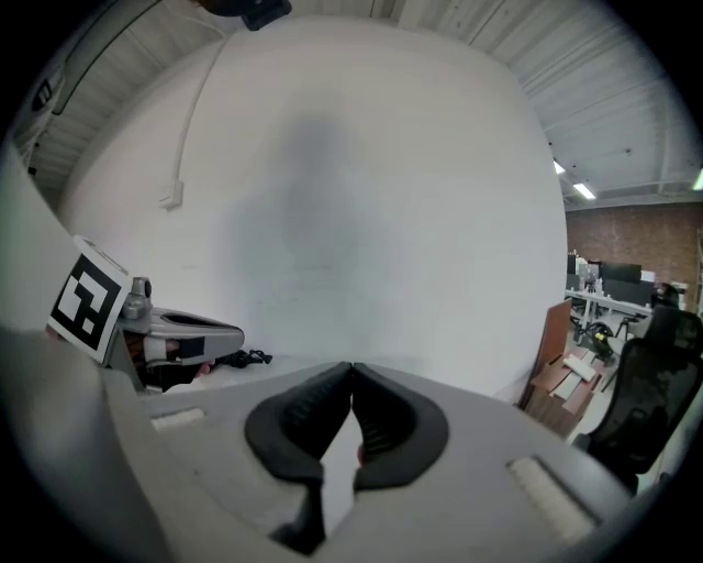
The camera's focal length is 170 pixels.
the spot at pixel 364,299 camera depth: 491mm
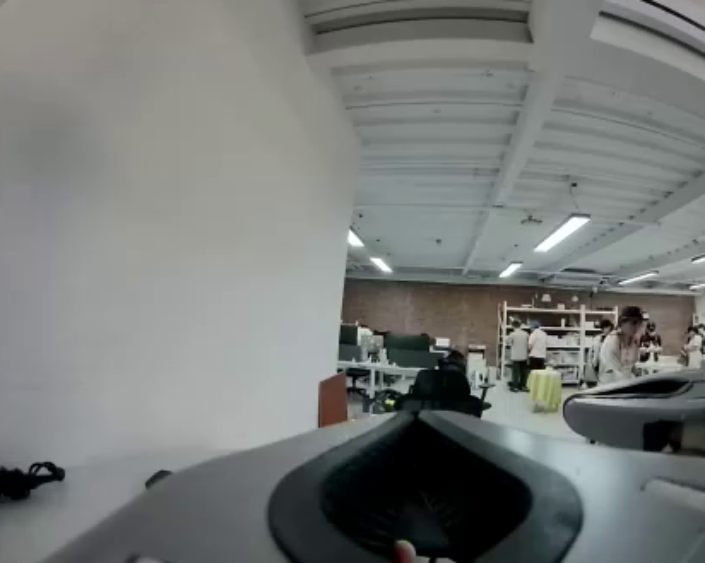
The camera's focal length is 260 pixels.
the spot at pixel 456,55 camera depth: 1103mm
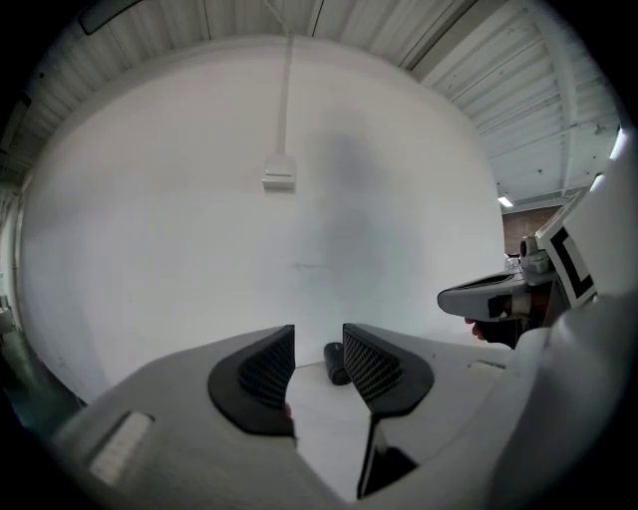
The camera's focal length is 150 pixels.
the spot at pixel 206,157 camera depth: 346mm
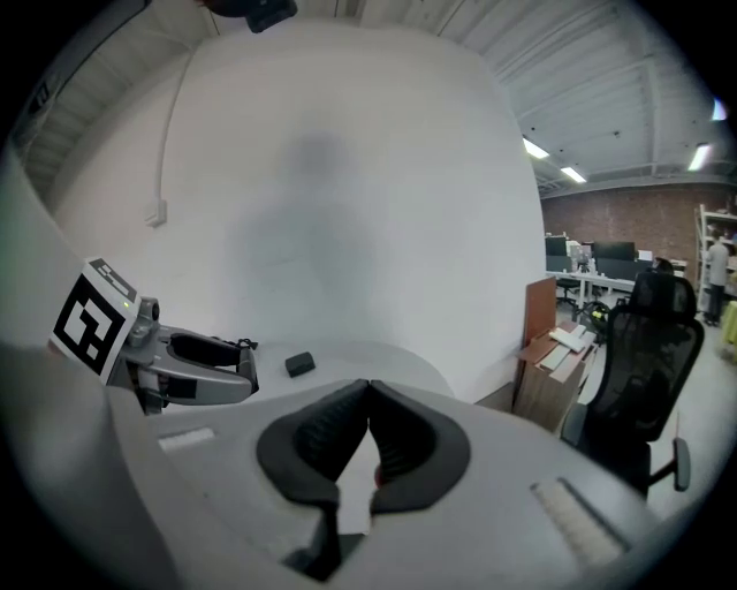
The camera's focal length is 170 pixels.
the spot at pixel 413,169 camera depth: 589mm
